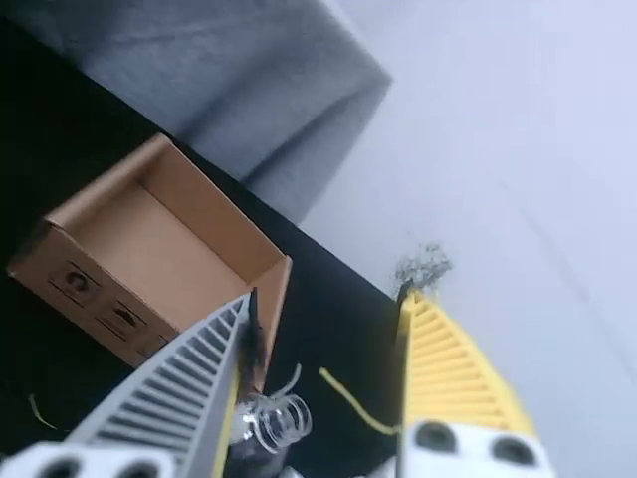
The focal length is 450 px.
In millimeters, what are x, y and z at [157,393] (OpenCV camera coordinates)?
(-28, 30, 86)

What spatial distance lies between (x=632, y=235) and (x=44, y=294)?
74.5 cm

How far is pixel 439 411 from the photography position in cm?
8.5

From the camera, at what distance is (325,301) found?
0.558 metres

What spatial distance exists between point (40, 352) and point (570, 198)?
28.63 inches

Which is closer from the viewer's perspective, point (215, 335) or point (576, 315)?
point (215, 335)

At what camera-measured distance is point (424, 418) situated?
84mm

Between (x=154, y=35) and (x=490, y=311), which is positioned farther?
(x=490, y=311)

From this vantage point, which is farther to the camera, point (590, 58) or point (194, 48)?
point (590, 58)

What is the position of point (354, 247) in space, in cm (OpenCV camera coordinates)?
(9.2, 2.5, 86.3)

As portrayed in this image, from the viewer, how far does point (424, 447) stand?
0.254ft

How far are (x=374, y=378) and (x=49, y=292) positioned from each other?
391 millimetres

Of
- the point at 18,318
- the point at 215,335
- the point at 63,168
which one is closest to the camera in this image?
the point at 215,335

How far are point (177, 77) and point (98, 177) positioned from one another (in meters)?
0.202

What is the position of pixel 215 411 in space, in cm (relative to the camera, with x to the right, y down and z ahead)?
(-1.8, 3.5, 9.0)

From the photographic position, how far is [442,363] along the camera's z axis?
9.7 centimetres

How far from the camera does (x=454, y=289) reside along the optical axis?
81.1 centimetres

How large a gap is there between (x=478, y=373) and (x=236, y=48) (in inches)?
18.90

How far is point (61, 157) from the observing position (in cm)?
35.5

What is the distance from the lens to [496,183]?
0.741m

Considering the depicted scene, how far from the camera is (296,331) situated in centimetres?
46.9

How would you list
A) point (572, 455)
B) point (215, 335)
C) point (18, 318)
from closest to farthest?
1. point (215, 335)
2. point (18, 318)
3. point (572, 455)
